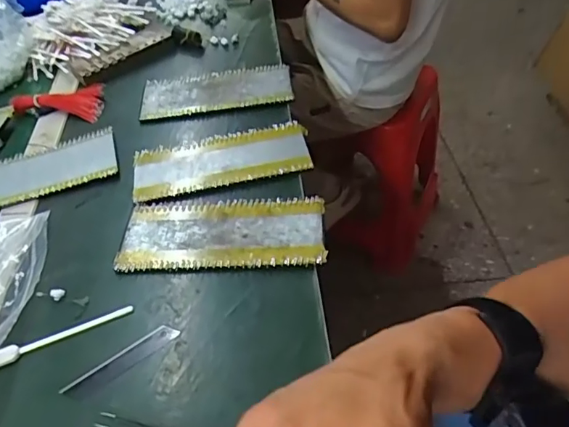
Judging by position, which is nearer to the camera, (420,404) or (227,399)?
(420,404)

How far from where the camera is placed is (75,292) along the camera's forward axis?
1.481 ft

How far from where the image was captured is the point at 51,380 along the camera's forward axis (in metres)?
0.398

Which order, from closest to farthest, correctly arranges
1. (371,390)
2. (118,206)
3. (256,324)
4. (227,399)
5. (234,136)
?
(371,390)
(227,399)
(256,324)
(118,206)
(234,136)

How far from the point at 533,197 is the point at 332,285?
665 millimetres

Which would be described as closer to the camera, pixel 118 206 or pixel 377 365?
pixel 377 365

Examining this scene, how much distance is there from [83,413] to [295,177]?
11.73 inches

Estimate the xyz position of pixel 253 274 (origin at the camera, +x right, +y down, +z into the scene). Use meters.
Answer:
(-0.029, 0.056, 0.453)

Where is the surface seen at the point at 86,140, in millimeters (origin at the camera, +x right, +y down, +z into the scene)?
(-239, -88, 587)

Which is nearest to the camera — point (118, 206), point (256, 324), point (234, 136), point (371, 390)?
point (371, 390)

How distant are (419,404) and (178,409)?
210 millimetres

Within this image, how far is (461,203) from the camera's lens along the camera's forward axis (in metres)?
1.428

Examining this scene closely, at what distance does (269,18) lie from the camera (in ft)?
2.452

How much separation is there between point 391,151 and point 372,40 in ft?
1.462

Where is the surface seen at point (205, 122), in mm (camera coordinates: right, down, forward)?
(-99, -113, 610)

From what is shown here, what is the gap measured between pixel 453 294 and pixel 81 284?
1031mm

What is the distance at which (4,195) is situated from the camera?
0.529m

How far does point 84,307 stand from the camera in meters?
0.441

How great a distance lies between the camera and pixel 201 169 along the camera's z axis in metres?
0.546

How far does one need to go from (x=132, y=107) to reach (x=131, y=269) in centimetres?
26.6

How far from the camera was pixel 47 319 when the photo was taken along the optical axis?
43.7 cm

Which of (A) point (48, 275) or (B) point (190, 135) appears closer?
(A) point (48, 275)

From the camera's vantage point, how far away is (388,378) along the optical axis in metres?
0.236
